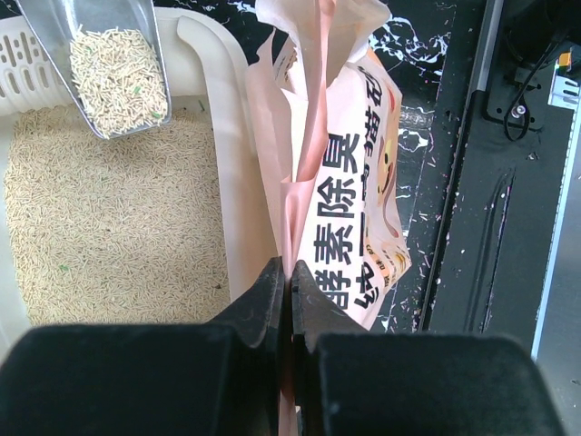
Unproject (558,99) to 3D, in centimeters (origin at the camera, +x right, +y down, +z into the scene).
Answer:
(31.2, -14.3, 40.9)

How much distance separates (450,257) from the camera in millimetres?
391

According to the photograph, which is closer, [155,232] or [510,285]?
[155,232]

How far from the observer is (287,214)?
12.4cm

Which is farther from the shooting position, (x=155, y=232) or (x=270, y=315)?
(x=155, y=232)

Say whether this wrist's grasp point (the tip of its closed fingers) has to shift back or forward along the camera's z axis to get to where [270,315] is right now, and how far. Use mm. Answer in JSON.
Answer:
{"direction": "back", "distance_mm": 63}

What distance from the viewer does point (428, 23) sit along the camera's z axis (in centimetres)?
40.8

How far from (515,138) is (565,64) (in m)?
0.117

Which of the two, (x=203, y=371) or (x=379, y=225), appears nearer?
(x=203, y=371)

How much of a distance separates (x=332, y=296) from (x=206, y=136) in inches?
9.78

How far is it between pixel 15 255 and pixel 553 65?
0.620 meters

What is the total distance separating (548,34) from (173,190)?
40.9 cm

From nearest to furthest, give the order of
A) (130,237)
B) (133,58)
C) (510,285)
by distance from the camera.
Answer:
(133,58) → (130,237) → (510,285)

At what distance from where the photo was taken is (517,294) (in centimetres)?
39.1

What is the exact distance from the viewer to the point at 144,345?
0.033 metres

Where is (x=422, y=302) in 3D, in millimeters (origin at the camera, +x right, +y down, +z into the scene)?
(149, 93, 402)

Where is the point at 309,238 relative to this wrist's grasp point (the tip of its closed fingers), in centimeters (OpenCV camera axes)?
(1.2, -1.0, 5.0)

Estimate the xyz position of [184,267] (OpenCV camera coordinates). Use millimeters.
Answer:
(-107, 46, 355)

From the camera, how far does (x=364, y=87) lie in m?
0.206

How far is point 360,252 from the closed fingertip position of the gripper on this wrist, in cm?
7.0

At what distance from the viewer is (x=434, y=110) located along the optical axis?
415 mm

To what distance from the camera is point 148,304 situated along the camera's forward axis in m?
0.354

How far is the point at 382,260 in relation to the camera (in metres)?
0.242

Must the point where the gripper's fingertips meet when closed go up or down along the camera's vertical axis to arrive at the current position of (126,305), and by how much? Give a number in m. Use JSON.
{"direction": "down", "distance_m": 0.065}

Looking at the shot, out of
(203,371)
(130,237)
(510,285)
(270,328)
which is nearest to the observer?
(203,371)

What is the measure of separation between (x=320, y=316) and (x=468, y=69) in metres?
0.445

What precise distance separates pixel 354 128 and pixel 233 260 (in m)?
0.111
